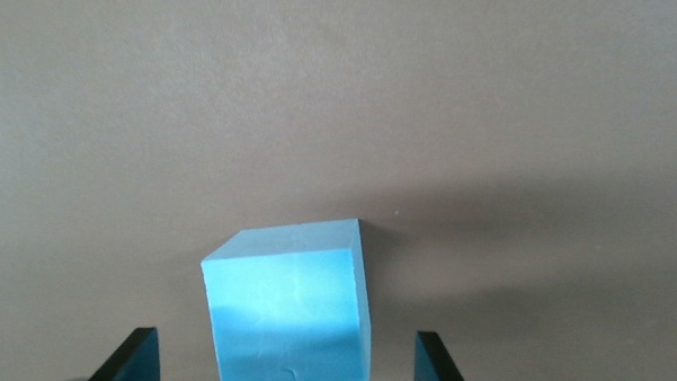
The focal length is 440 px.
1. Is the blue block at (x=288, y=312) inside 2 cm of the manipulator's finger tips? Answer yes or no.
yes
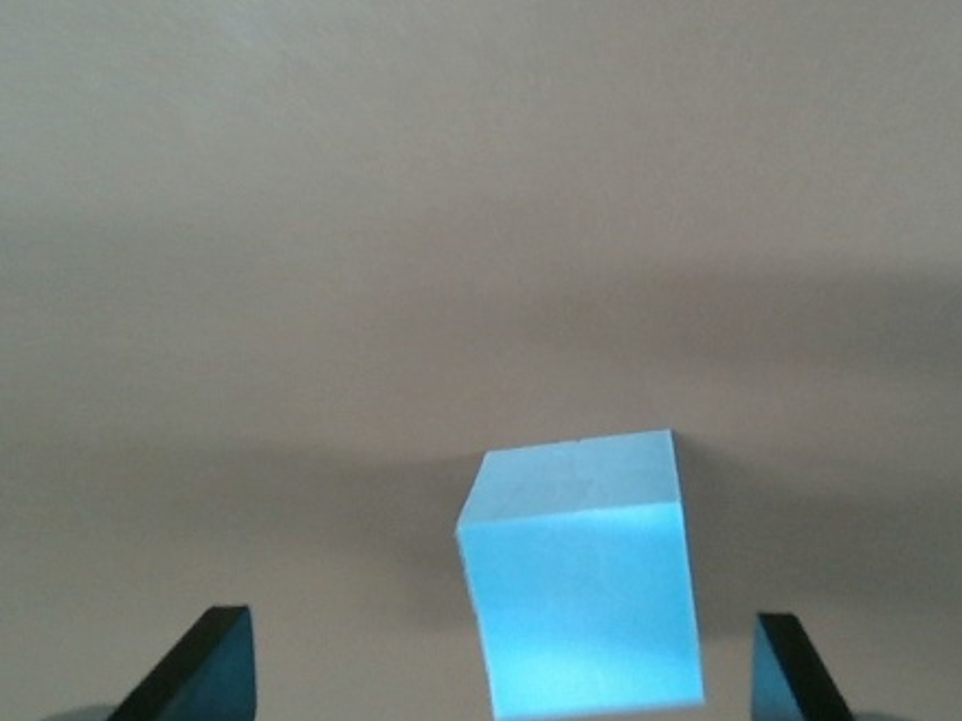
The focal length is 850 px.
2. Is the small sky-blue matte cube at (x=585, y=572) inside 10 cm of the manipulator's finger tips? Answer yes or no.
yes
